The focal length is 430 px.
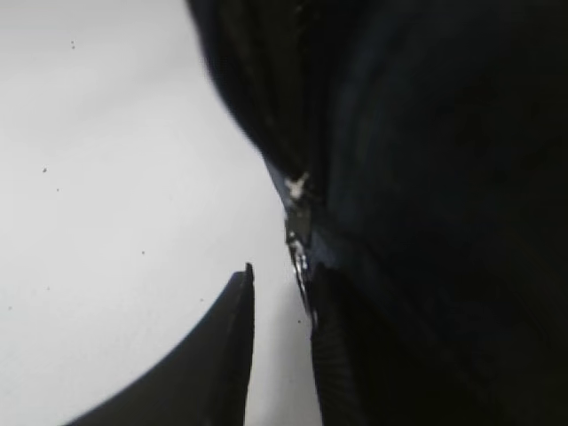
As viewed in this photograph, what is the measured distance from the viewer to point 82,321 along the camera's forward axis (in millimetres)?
173

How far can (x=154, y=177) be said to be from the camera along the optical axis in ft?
0.658

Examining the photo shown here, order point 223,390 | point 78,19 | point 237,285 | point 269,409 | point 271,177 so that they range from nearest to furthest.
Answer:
point 223,390
point 237,285
point 269,409
point 271,177
point 78,19

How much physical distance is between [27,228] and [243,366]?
5.89 inches

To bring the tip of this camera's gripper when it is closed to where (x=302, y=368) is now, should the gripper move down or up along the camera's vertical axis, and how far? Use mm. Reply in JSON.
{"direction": "down", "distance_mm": 34}

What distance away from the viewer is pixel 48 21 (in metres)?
0.268

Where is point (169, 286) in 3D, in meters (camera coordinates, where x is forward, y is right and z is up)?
(0.174, -0.047, -0.036)

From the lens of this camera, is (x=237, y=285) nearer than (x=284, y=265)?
Yes

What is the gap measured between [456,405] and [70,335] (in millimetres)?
155

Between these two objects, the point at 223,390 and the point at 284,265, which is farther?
the point at 284,265

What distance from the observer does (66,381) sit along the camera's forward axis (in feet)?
0.534

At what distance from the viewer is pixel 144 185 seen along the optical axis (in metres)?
0.200

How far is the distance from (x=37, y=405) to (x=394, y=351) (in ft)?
0.478

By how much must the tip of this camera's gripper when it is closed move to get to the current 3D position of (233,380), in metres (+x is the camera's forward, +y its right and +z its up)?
(-0.043, -0.008, -0.007)

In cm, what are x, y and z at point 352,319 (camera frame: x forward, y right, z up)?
(8.9, 1.4, -2.5)

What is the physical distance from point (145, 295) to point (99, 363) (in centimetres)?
2.8

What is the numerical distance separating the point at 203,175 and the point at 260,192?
2.9cm

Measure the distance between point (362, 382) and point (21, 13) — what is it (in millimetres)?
309

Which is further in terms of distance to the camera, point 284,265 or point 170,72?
point 170,72

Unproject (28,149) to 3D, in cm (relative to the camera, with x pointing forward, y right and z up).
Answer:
(22.1, -12.9, 2.4)

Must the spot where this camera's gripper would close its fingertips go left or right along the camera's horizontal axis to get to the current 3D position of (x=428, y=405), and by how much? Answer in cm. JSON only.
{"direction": "right", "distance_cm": 2.1}

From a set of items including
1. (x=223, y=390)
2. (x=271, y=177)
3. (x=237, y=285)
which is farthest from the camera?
(x=271, y=177)

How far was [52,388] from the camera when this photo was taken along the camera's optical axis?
0.162 m

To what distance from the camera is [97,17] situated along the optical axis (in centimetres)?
26.3

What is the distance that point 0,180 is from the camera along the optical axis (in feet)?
0.701

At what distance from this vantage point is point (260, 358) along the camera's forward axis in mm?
156

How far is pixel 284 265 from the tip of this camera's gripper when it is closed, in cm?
5.0
